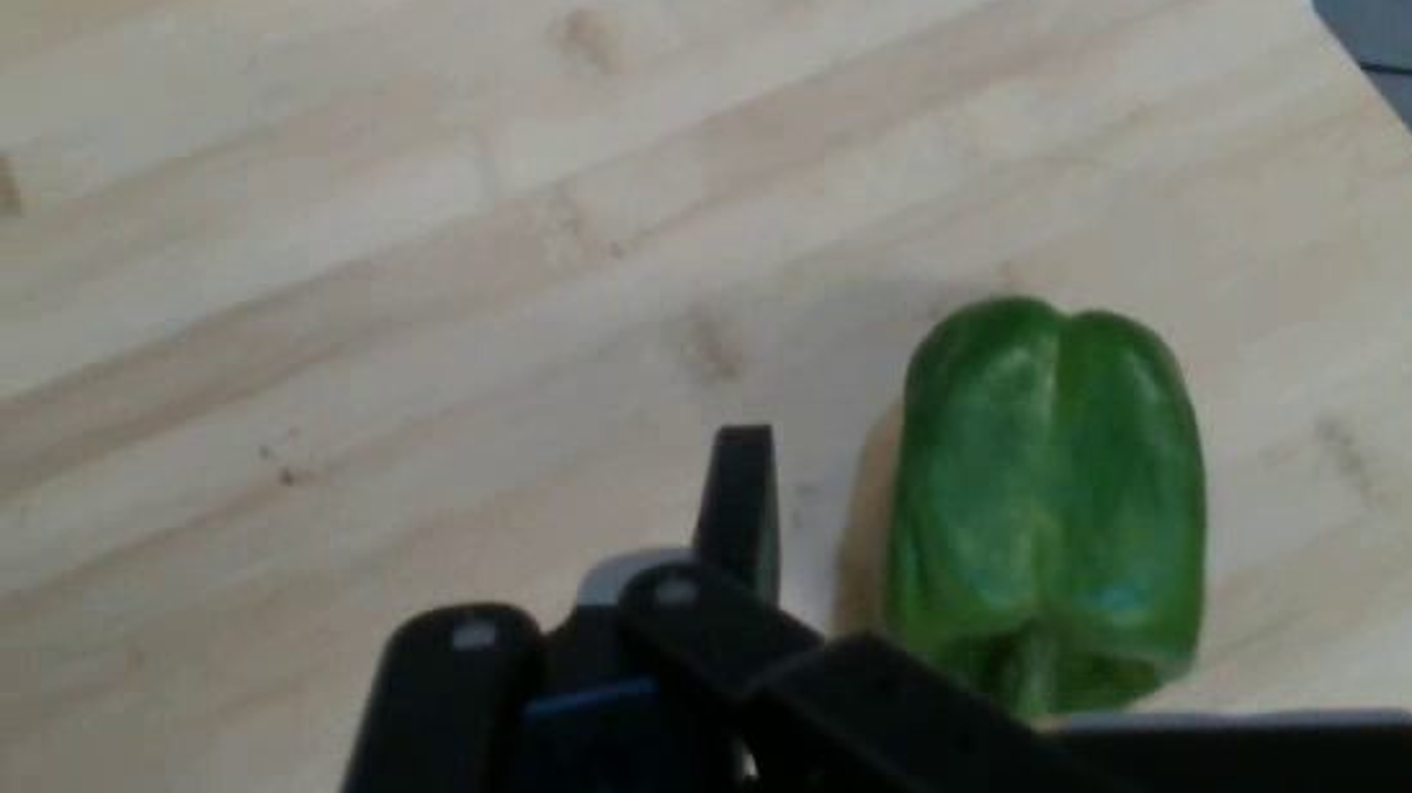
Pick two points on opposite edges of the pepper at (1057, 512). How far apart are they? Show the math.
Real size ≈ 6.3 cm
Edges: (891, 496), (1207, 527)
Size in pixels = √((1207 − 891)² + (527 − 496)²) = 318 px
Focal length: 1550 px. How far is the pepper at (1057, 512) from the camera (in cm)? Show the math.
Distance = focal length × real size / size in pixels = 1550 × 6.3 / 318 = 30.7 cm
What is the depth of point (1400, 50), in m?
1.148
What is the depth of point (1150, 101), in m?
0.426
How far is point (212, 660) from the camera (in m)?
0.350
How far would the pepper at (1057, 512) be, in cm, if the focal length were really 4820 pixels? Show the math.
Distance = focal length × real size / size in pixels = 4820 × 6.3 / 318 = 95.5 cm
